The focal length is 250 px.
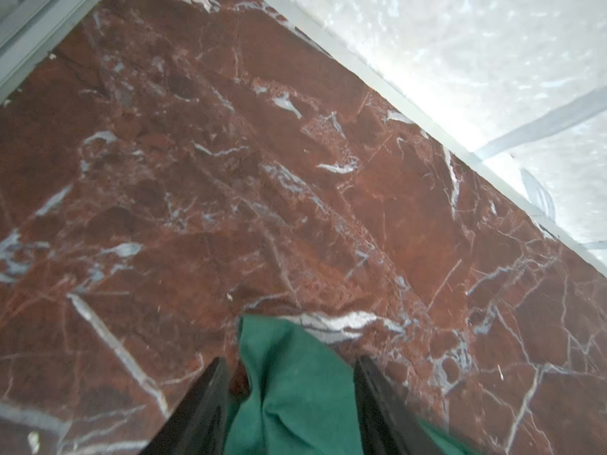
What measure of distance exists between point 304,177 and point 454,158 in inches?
6.37

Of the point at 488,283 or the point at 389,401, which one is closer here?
the point at 389,401

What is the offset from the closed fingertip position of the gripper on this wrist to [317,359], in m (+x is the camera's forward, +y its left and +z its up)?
(0.065, -0.013, -0.026)

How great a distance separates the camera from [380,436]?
2.77 inches

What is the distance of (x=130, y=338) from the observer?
135 mm

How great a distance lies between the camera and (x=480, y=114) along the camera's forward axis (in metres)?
0.257

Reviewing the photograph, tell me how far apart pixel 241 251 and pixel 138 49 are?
5.43 inches

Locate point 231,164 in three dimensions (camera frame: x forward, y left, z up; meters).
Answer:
(0.170, 0.049, 0.040)

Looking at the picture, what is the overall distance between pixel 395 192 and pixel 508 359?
17.8cm

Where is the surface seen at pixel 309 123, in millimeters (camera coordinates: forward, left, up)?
(199, -4, 75)

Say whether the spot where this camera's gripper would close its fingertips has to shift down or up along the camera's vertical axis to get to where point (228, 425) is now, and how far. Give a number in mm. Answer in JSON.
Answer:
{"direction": "down", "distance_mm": 53}

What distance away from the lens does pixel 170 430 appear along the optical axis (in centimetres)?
6.1

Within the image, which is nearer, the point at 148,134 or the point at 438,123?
the point at 148,134

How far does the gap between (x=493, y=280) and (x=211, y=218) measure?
25.9 cm

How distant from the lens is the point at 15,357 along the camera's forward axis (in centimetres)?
11.6

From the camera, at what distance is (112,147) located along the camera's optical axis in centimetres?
14.5

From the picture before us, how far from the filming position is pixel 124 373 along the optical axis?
0.431ft

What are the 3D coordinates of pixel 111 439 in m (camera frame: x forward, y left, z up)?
(0.126, 0.098, -0.100)

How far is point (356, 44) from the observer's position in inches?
9.56

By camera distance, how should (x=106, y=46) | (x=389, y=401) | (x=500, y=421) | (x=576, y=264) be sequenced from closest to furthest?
(x=389, y=401) → (x=106, y=46) → (x=500, y=421) → (x=576, y=264)

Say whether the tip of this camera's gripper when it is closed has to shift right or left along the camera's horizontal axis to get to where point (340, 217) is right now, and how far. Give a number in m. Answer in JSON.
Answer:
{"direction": "right", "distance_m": 0.033}

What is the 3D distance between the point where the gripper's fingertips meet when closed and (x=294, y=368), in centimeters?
6.4

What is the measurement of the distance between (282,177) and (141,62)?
11.2cm

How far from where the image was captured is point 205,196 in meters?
0.161

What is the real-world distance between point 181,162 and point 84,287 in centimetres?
8.3

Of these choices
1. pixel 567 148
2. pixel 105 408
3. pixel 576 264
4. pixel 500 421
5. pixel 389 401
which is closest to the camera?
pixel 389 401

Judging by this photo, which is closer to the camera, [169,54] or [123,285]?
[123,285]
